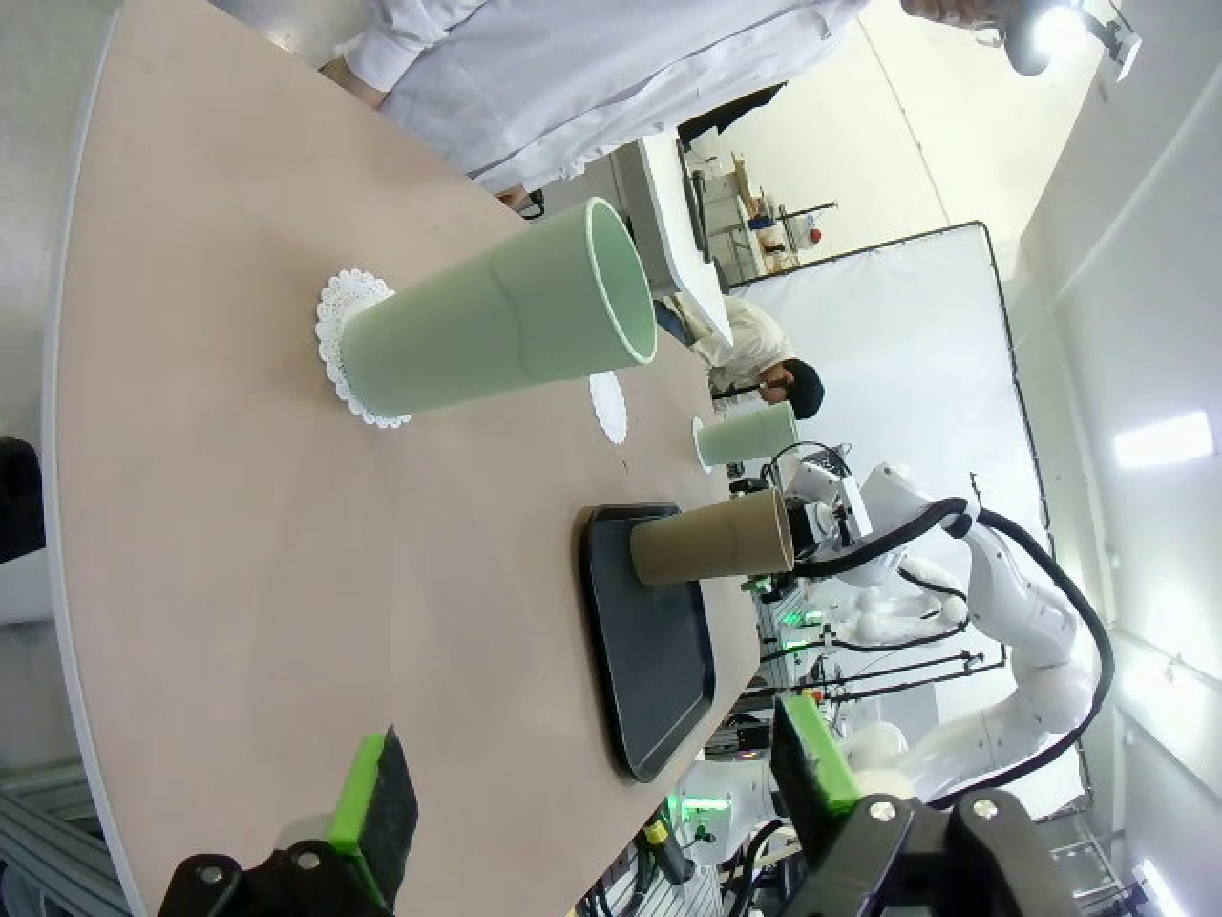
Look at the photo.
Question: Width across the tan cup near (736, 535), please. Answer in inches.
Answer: 2.7

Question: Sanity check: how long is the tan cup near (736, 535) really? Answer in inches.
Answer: 6.4

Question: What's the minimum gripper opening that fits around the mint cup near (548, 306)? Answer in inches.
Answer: 2.8

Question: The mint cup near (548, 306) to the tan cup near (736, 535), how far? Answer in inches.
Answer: 16.1

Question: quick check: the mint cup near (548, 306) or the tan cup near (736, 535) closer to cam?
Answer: mint cup

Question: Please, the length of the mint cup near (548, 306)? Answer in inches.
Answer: 6.8

